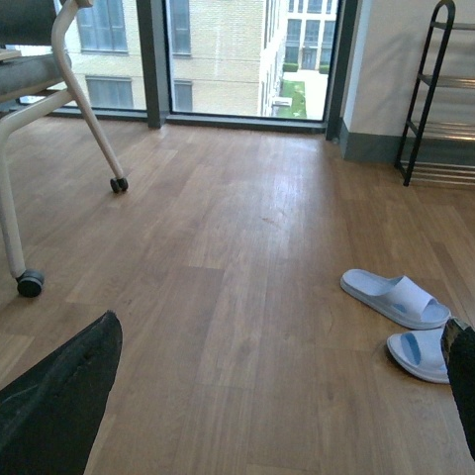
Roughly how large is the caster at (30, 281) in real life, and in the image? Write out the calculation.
Real size ≈ 5.8 cm
Endpoints: (30, 269), (30, 297)
Apparent size = 297 - 269 = 28 px
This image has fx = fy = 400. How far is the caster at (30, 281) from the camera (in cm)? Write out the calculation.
Depth = focal length * real size / apparent size = 400 * 5.8 / 28 = 82.9 cm
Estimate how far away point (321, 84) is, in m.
1.854
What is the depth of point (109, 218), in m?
1.123
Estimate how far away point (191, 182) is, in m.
1.337
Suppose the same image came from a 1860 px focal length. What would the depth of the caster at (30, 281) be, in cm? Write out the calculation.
Depth = focal length * real size / apparent size = 1860 * 5.8 / 28 = 385.3 cm
